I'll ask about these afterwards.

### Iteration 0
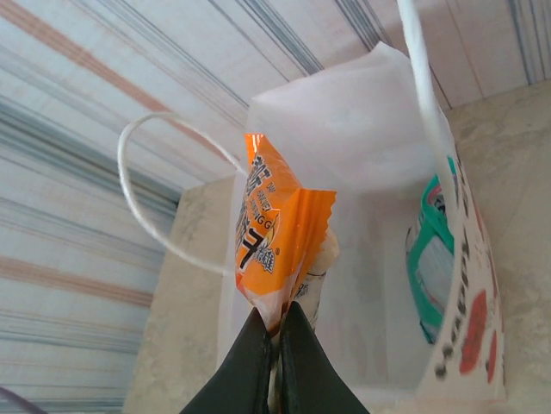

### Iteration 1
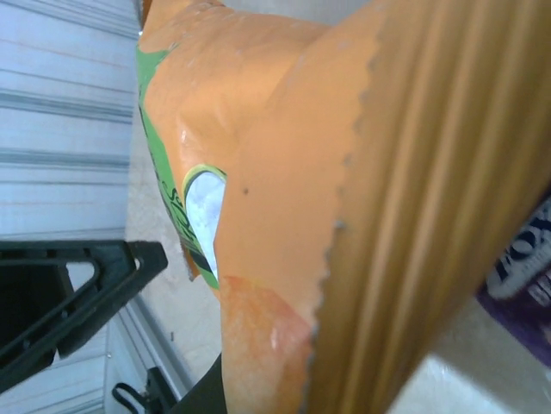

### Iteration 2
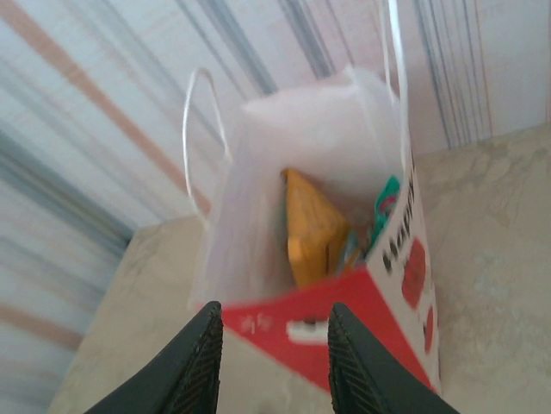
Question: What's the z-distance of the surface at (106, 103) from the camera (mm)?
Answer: 557 millimeters.

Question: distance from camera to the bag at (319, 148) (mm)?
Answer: 364 millimeters.

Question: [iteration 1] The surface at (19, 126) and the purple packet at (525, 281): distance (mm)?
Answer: 528 millimeters.

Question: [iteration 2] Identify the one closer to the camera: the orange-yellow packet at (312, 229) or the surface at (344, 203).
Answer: The orange-yellow packet at (312, 229).

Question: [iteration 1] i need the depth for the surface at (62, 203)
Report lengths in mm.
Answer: 483 millimeters.

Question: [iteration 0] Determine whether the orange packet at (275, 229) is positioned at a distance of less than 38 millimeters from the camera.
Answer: No.

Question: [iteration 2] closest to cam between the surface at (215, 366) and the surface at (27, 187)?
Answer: The surface at (215, 366).

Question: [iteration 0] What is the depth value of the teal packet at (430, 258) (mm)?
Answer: 297 millimeters.

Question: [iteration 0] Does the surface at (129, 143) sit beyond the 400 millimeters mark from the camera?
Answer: Yes.

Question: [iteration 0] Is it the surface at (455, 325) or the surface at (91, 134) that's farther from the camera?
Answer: The surface at (91, 134).

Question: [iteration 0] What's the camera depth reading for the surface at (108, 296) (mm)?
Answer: 757 millimeters.

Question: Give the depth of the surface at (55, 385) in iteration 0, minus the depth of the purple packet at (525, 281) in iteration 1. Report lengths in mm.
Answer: 563 millimeters.

